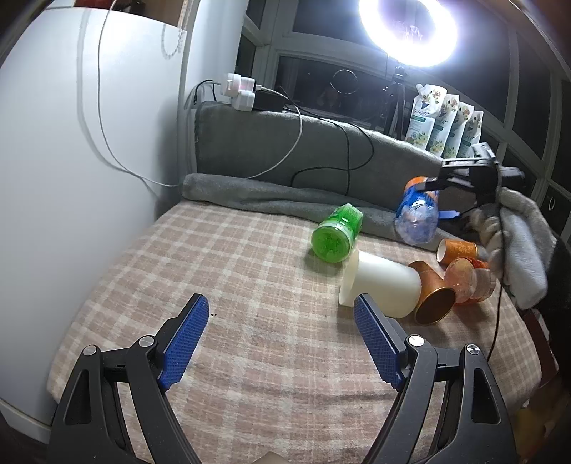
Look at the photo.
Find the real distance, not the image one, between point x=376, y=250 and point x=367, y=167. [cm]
16.9
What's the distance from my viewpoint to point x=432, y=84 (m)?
0.776
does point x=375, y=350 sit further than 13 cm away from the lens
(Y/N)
N
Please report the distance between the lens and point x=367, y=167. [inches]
16.2
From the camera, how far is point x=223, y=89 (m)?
0.360
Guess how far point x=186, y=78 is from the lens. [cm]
36.0
